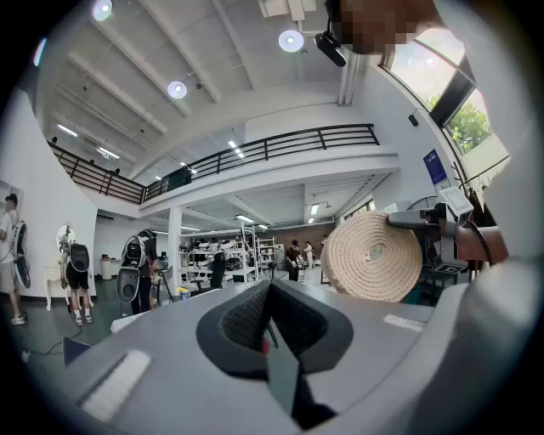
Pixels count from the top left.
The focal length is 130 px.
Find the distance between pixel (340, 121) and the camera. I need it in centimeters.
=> 262.3
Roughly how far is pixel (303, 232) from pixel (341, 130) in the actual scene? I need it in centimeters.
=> 459.1
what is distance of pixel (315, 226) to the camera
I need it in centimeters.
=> 598.8
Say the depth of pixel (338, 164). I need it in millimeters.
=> 2134
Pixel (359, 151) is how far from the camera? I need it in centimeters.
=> 199.8
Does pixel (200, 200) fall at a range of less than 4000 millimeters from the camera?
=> yes
